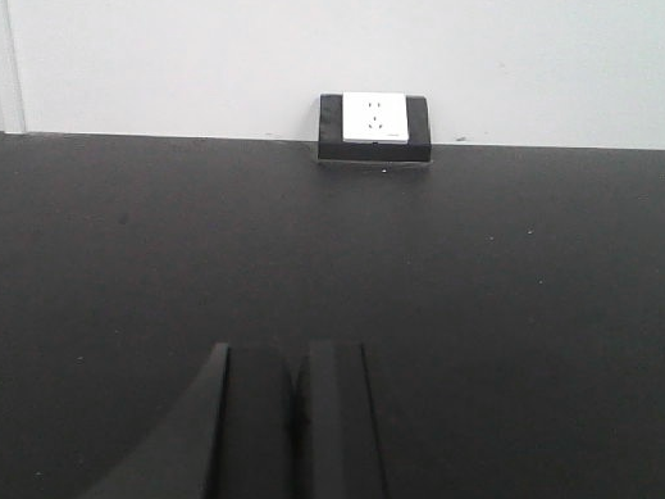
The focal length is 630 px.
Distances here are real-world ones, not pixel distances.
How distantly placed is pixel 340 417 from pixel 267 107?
81.2cm

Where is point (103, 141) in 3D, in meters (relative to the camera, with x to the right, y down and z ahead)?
(-0.313, -0.147, 0.847)

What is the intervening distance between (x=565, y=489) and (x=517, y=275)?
238 mm

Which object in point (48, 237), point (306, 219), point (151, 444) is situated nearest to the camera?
point (151, 444)

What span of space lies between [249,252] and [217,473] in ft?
1.584

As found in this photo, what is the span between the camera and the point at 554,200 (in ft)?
2.336

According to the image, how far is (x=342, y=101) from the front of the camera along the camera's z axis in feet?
2.748

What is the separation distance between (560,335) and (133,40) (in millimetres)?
649

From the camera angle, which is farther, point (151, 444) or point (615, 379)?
point (615, 379)

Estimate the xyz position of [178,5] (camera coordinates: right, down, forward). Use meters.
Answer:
(-0.199, -0.316, 0.804)

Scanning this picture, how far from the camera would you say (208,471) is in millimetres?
80

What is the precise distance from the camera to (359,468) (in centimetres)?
8.6

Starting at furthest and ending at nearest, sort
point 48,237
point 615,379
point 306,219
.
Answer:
1. point 306,219
2. point 48,237
3. point 615,379

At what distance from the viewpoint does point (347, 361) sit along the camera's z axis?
0.109 m

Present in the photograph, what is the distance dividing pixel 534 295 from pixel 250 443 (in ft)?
1.511

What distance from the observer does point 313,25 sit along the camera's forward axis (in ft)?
2.699

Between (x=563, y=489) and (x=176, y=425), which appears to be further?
(x=563, y=489)

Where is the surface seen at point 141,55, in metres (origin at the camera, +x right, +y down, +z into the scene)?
(-0.256, -0.260, 0.832)

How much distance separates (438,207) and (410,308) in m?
0.219

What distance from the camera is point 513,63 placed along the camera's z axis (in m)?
0.851

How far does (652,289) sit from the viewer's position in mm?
537

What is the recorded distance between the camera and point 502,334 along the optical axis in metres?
0.463
